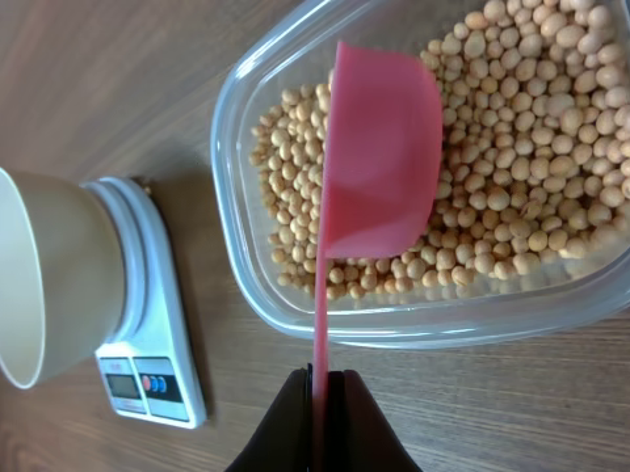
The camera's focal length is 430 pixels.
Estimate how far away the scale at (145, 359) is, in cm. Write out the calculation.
Real size ≈ 21.3 cm
Edge pixels: (106, 177), (159, 422)
Apparent size = √((159 - 106)² + (422 - 177)²) = 251 px
Distance = focal length · real size / apparent size = 430 · 21.3 / 251 = 36.5 cm
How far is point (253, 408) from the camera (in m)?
0.301
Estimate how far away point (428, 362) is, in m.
0.209
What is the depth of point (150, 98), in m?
0.354
